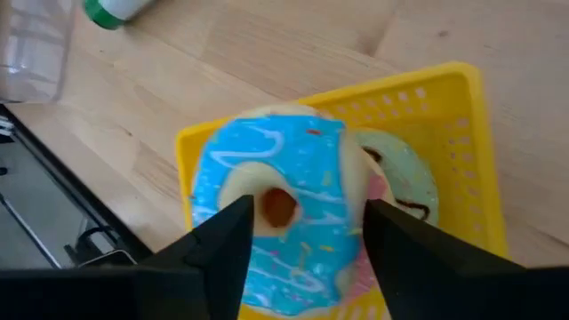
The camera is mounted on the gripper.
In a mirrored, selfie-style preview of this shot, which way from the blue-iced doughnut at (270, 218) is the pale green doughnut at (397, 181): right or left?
left

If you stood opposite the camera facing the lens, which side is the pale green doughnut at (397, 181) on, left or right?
left

